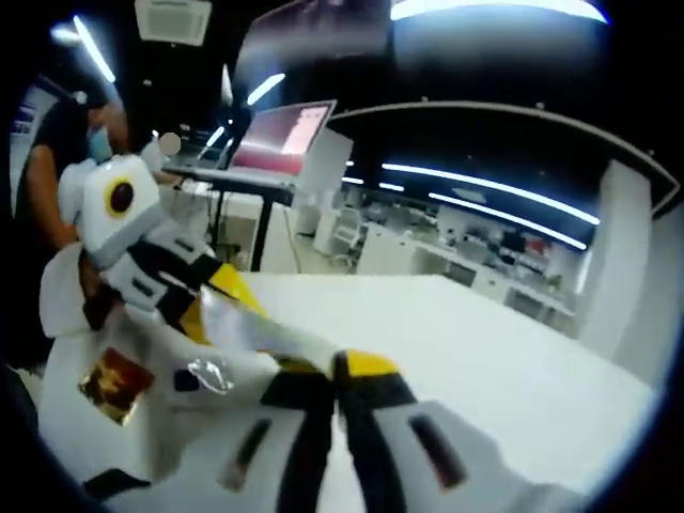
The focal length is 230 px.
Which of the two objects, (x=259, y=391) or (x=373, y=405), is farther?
(x=259, y=391)

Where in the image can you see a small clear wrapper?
(210, 375)

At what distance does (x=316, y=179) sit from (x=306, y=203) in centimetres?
56.2

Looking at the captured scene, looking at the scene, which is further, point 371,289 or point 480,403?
point 371,289

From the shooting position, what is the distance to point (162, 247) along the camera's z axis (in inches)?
5.07

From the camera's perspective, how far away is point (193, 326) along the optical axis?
0.339 ft

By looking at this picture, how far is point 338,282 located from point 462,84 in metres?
2.690

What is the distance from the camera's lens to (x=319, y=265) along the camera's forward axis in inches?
122.65

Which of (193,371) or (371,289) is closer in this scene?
(193,371)

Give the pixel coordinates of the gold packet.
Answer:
(111, 383)

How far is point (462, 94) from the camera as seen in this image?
186.2 cm

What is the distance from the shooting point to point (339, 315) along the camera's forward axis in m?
0.349

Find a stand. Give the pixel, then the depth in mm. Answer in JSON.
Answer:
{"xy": [263, 230], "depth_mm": 679}

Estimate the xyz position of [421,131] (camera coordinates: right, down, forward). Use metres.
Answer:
(1.429, -2.138, 3.342)

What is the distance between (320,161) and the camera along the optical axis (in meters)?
4.356

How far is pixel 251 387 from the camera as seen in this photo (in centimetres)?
16.1

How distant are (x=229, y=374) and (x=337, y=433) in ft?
0.355

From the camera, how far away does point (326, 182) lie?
453.2 centimetres

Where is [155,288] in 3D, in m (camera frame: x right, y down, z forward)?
(-0.120, 0.022, 0.107)

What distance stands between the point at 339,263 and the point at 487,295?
2.244m

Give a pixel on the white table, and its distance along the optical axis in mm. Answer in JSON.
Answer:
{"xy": [492, 342], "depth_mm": 368}
